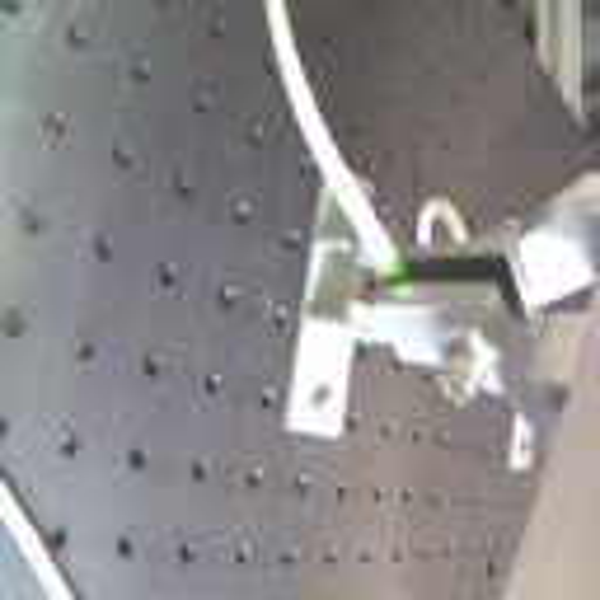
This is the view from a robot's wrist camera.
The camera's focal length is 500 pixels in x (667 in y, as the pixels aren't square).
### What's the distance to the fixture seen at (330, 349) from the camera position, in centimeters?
About 20.9 cm.

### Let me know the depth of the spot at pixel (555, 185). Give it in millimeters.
Roughly 359 mm.

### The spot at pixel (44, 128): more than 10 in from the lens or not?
no

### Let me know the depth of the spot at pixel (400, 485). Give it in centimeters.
Roughly 24.4 cm from the viewpoint.

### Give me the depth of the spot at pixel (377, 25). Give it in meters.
About 0.231 m from the camera.

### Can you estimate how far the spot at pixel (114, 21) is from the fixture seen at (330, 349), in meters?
Somewhere around 0.128 m.

